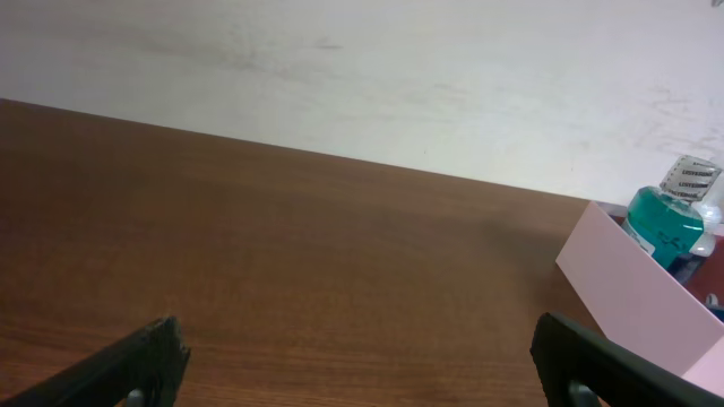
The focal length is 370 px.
(1) Sideways adjustment for the container @ 634,282? (in centimeters) Positive means right.
Solution: 26.2
(2) how much further forward from the gripper tips to the container @ 634,282
(in centimeters)
Solution: 21.2
